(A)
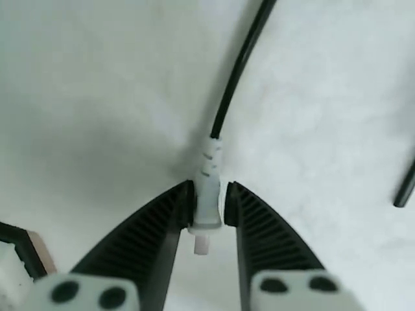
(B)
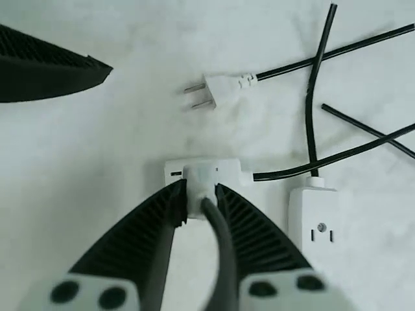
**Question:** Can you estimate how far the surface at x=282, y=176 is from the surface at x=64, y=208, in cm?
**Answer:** 14.7 cm.

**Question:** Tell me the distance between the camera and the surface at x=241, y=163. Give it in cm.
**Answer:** 21.0 cm.

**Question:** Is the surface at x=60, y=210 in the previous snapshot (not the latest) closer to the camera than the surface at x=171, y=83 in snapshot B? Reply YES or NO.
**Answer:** YES.

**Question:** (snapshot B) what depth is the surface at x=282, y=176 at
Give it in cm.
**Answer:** 20.5 cm.

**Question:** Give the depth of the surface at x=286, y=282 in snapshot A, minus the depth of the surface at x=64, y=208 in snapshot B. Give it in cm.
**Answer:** -11.8 cm.

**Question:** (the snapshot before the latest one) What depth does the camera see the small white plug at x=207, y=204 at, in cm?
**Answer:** 12.8 cm.

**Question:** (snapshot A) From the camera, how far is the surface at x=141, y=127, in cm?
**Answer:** 11.9 cm.

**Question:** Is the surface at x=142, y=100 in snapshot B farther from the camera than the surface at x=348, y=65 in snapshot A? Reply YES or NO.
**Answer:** YES.

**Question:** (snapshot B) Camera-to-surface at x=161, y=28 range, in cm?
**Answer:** 23.2 cm.

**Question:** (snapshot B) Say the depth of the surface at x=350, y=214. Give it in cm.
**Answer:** 21.0 cm.

